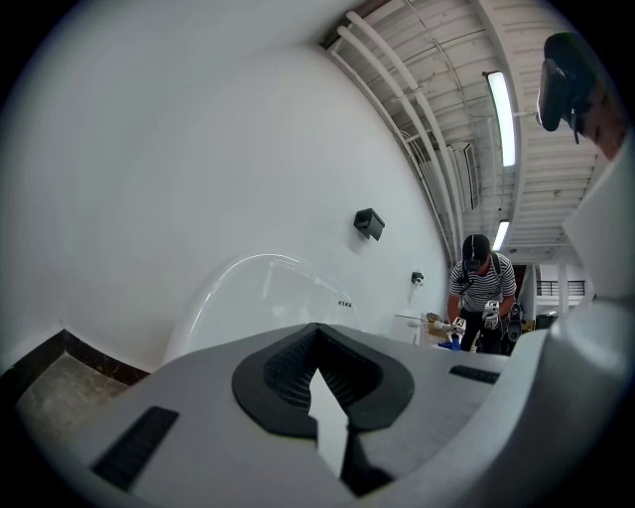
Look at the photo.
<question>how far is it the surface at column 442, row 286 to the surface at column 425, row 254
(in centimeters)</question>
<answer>139.1 cm.</answer>
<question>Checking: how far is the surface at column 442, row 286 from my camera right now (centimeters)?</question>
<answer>241.7 cm.</answer>
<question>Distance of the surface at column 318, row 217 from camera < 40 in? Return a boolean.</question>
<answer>True</answer>
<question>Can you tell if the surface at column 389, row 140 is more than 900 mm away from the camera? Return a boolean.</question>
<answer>True</answer>
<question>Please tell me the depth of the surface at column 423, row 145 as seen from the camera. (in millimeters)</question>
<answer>1590 mm.</answer>
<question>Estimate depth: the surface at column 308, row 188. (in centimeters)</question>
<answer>69.3 cm.</answer>
